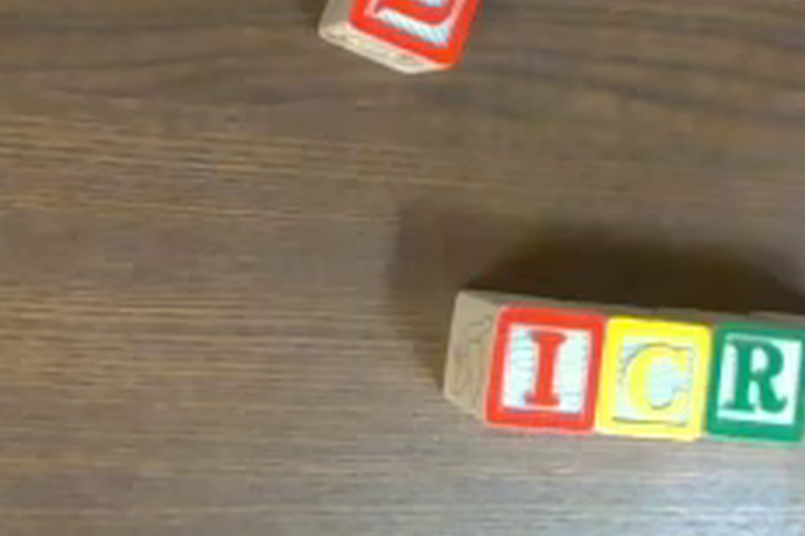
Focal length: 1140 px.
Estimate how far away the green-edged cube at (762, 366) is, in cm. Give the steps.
Actual size ≈ 3.0 cm
Opposite edges: (755, 439), (767, 324)
Size in pixels = √((767 − 755)² + (439 − 324)²) = 116 px
Distance from the camera = focal length × actual size / size in pixels = 1140 × 3.0 / 116 = 29.5 cm
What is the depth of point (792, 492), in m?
0.334
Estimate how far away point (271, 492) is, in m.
0.308
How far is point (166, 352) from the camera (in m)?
0.304
